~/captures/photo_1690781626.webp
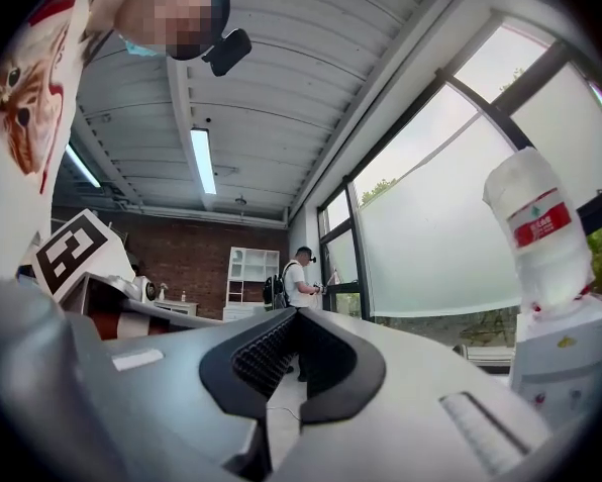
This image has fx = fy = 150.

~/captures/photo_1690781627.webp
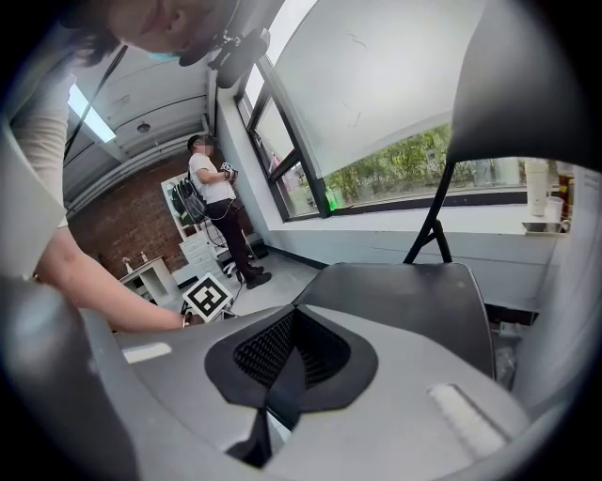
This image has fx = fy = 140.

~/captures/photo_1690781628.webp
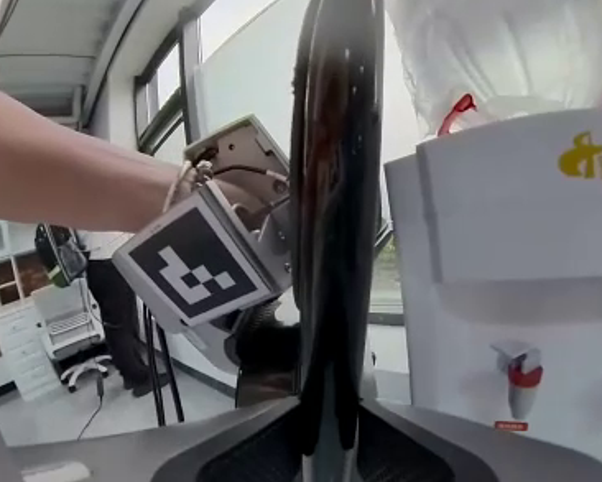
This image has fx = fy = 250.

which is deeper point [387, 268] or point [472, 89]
point [387, 268]
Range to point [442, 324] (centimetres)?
16
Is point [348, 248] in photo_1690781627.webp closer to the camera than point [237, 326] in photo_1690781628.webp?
no
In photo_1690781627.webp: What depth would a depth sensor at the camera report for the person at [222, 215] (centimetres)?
112
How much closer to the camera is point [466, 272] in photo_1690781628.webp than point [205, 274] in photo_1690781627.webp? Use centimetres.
174
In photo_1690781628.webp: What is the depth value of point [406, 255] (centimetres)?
17
